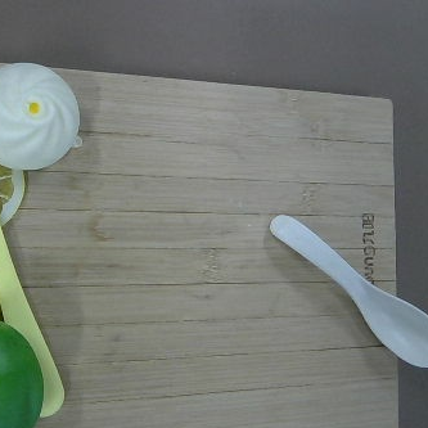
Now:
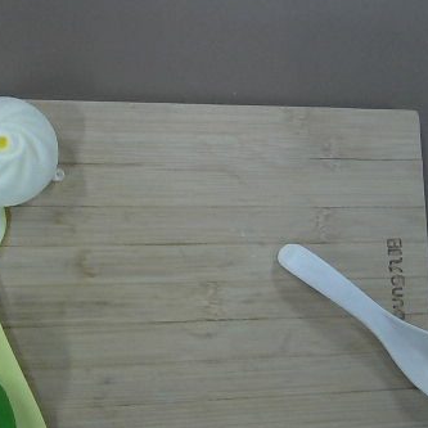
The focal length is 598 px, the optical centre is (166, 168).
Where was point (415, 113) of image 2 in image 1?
[389, 102]
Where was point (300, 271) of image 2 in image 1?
[290, 240]
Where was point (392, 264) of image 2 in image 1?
[365, 236]
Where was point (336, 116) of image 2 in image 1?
[324, 100]
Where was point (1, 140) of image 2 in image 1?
[34, 106]
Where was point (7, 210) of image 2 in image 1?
[25, 173]
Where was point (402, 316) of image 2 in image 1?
[373, 283]
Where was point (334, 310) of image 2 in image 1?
[316, 276]
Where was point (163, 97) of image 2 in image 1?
[170, 73]
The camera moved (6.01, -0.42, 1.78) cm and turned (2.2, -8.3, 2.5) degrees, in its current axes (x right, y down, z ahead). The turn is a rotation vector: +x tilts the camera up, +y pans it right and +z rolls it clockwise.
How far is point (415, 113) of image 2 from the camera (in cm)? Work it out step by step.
In image 1: (389, 102)
Lens distortion: small
Corrected for the turn = (389, 102) rotated by (-2.2, 8.3, -2.5) degrees = (490, 109)
Disparity in x = 490 - 415 = 75 px
Pixels from centre = 490 - 166 = 324 px
Depth = (focal length · move right - pixels from centre · move ahead) / disparity = (598 · 6.01 - 324 · 1.78) / 75 = (3593.98 - 576.72) / 75 = 3017.26 / 75 = 40.2 cm
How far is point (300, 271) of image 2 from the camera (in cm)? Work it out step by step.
In image 1: (290, 240)
Lens distortion: small
Corrected for the turn = (290, 240) rotated by (-2.2, 8.3, -2.5) degrees = (389, 259)
Disparity in x = 389 - 300 = 89 px
Pixels from centre = 389 - 166 = 223 px
Depth = (focal length · move right - pixels from centre · move ahead) / disparity = (598 · 6.01 - 223 · 1.78) / 89 = (3593.98 - 396.94) / 89 = 3197.04 / 89 = 35.9 cm
